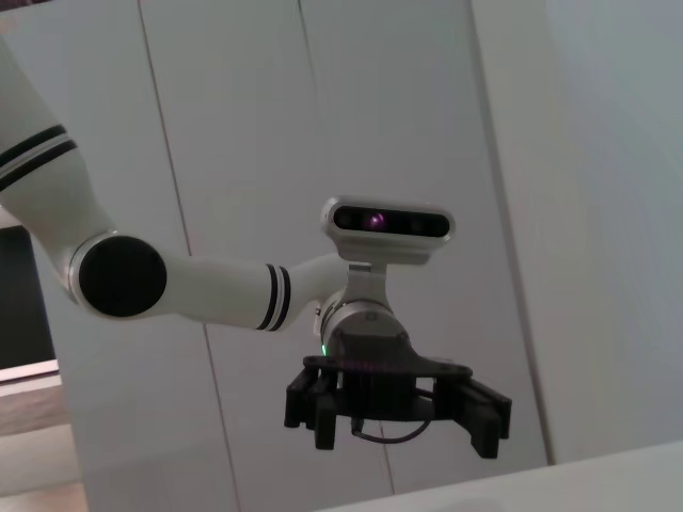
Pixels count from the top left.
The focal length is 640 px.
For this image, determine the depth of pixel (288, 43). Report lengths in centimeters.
approximately 148.3 centimeters
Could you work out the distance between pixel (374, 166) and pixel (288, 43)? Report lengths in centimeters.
approximately 34.3 centimeters
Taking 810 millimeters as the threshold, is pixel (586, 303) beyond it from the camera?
yes
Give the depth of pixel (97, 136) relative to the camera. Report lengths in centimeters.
approximately 151.3 centimeters
